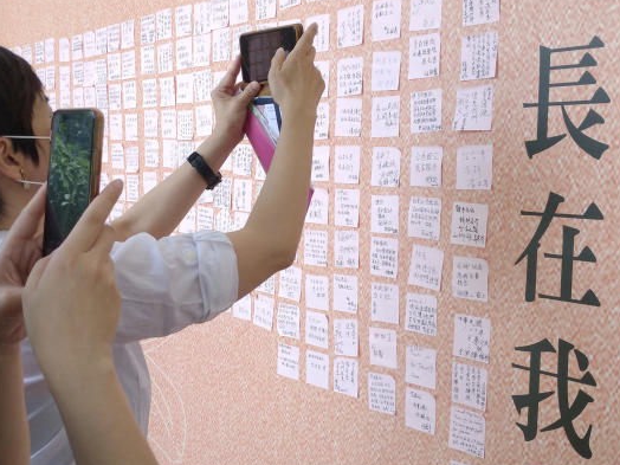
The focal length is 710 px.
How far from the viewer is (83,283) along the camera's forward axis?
0.62m

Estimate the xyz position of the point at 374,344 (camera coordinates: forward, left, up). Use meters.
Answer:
(1.19, -0.11, -0.19)

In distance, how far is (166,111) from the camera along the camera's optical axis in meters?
1.62

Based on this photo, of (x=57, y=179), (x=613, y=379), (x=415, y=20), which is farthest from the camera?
(x=415, y=20)

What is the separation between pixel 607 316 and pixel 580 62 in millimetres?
316

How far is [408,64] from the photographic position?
1082mm

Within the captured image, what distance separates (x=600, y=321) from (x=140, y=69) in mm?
1208

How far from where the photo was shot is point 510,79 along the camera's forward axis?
957 mm

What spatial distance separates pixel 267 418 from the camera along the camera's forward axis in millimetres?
1413

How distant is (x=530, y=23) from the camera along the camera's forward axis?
3.06 ft

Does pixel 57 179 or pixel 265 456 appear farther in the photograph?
pixel 265 456

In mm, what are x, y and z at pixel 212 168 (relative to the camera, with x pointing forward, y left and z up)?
(1100, 154, 100)

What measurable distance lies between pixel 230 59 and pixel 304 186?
59 centimetres

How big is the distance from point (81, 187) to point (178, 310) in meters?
0.20

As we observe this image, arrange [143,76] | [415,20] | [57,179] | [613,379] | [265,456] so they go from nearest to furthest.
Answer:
1. [57,179]
2. [613,379]
3. [415,20]
4. [265,456]
5. [143,76]

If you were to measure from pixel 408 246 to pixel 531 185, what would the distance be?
236 mm

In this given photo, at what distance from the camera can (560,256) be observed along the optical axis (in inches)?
36.7

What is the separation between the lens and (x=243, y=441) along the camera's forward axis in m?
1.48

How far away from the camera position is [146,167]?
5.63 feet

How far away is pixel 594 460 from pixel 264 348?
0.67 meters

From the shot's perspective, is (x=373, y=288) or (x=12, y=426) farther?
(x=373, y=288)

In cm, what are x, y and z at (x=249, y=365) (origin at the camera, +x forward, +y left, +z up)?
(146, 13, -27)
